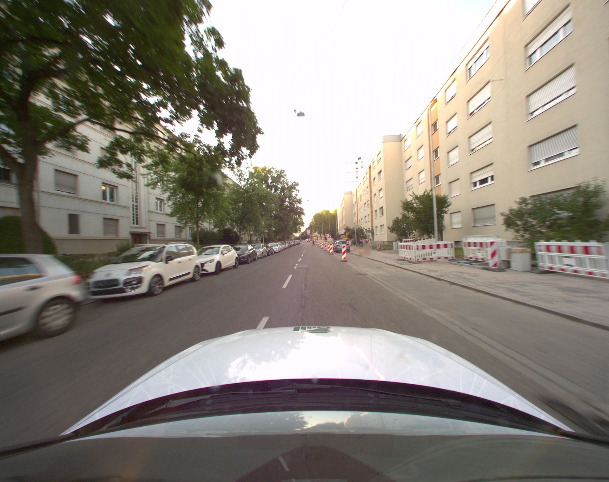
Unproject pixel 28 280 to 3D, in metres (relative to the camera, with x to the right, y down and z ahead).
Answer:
(-4.49, 0.65, 3.66)

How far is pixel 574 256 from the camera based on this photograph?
23.0ft

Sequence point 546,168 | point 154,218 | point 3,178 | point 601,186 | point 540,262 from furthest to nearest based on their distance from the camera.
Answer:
point 154,218 → point 3,178 → point 546,168 → point 601,186 → point 540,262

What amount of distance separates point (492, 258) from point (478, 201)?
33.0ft

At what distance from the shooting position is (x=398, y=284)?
300 inches

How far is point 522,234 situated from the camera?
433 inches

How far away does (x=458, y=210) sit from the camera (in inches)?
770

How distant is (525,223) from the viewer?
10712 mm

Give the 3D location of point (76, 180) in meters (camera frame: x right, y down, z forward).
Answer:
(-17.96, -4.51, 17.66)

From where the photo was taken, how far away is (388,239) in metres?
32.6

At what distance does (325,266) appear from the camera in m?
13.6

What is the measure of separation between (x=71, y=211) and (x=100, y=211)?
2328 millimetres

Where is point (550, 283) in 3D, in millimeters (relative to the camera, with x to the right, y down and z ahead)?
(6736, 1197, 6343)

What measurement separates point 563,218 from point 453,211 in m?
10.4

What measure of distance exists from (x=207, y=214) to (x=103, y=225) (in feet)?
27.7

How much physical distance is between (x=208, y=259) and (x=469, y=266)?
39.8 ft

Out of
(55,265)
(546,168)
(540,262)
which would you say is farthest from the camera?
(546,168)

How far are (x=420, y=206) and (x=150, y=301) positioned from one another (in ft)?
63.0

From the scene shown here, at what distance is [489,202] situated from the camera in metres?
15.8

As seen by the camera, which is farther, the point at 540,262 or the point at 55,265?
the point at 540,262

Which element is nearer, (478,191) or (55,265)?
(55,265)

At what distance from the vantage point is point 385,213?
33.1 metres

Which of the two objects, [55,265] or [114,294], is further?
[114,294]
